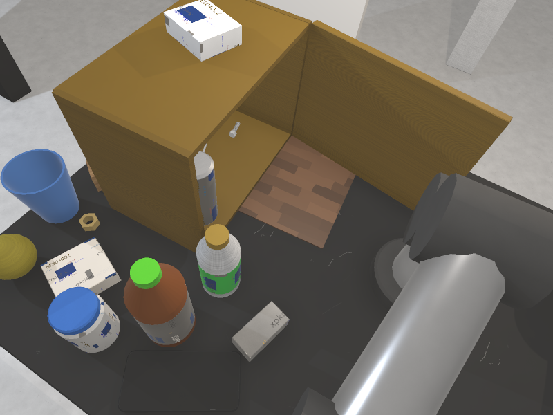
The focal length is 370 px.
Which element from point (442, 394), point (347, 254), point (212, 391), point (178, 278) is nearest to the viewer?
point (442, 394)

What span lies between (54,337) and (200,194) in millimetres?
282

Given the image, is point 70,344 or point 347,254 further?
point 347,254

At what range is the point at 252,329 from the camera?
20.20 inches

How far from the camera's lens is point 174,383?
1.593ft

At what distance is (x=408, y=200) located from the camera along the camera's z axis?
0.671 meters

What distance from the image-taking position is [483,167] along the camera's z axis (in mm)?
1980

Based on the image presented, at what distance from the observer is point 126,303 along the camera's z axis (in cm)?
41.5

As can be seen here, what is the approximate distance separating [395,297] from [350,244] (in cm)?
12.1

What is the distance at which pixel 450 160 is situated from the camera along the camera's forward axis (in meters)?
0.563

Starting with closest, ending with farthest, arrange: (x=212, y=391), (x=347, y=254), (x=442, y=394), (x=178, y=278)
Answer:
(x=442, y=394) → (x=178, y=278) → (x=212, y=391) → (x=347, y=254)

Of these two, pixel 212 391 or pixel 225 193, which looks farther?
pixel 225 193

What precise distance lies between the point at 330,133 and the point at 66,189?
455mm

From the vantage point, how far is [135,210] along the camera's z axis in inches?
23.00

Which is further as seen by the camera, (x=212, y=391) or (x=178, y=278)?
(x=212, y=391)

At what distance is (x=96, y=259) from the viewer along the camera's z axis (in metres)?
0.549

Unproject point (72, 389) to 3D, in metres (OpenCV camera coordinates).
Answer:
(-0.265, 0.237, 0.479)

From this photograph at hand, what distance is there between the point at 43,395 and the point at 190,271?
1044 mm

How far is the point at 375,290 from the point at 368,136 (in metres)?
0.259

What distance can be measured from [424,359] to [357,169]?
1.463 feet

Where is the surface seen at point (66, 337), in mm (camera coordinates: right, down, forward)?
(-250, 154, 437)

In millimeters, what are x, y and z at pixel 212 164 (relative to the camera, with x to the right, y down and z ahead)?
(-91, -62, 523)

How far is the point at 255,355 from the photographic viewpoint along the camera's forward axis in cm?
51.1
